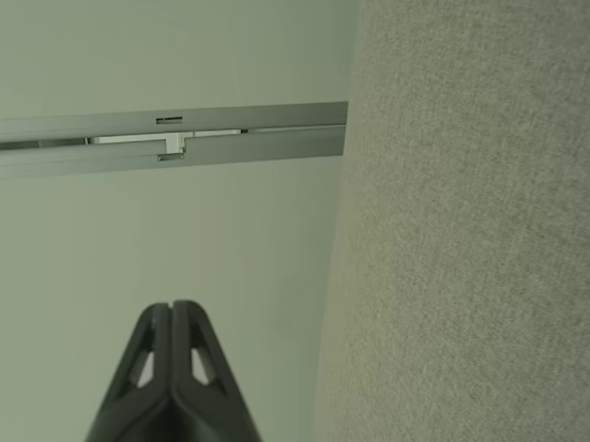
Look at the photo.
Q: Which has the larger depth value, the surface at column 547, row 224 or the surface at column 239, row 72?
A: The surface at column 239, row 72
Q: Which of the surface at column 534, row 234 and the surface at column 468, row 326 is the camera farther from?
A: The surface at column 468, row 326
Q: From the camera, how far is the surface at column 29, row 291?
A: 25.7 inches
